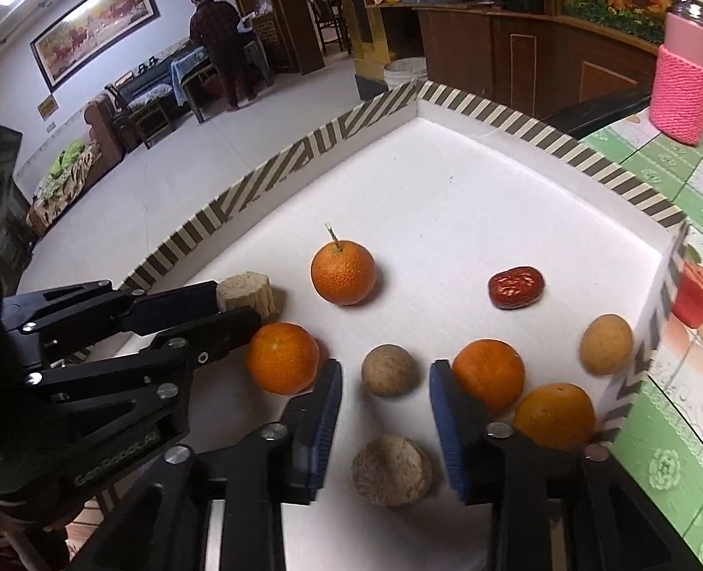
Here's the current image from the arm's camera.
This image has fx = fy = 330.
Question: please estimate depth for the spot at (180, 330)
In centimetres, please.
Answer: 12.0 centimetres

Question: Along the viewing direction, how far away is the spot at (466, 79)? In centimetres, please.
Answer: 117.0 centimetres

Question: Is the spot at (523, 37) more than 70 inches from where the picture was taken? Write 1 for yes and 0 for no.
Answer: 0

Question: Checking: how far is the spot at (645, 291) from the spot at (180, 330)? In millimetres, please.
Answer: 232 millimetres

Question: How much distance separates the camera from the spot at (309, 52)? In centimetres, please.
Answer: 290.9 centimetres

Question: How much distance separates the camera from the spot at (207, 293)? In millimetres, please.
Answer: 158 millimetres

